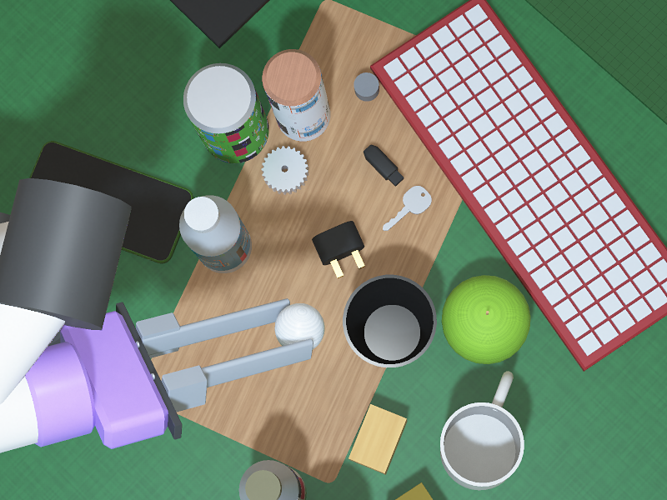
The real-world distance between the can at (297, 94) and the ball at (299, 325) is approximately 0.3 m.
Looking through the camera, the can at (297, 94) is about 1.4 m away.
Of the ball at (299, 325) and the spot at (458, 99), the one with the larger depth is the spot at (458, 99).
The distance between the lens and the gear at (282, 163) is 1.5 m.
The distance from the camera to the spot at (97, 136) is 1.6 m.
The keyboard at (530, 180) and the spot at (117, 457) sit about 0.5 m from each other.
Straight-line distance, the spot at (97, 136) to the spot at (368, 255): 0.3 m.
